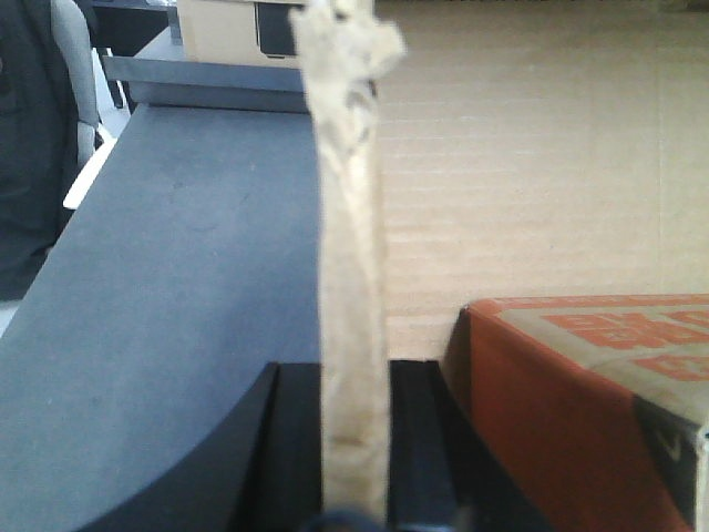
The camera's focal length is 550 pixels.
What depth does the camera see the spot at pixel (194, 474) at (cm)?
7.2
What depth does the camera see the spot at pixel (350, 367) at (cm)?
7.2
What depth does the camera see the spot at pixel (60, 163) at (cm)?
95.9
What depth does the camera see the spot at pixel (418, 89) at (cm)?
25.3
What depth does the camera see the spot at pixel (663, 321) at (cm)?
21.0
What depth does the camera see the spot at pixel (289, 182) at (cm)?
78.5
